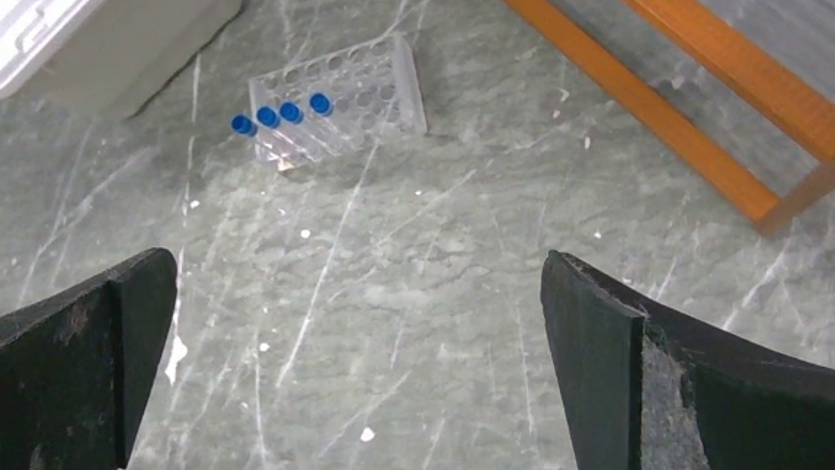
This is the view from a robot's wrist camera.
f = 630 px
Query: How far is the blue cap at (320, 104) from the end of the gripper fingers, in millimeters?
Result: 303 millimeters
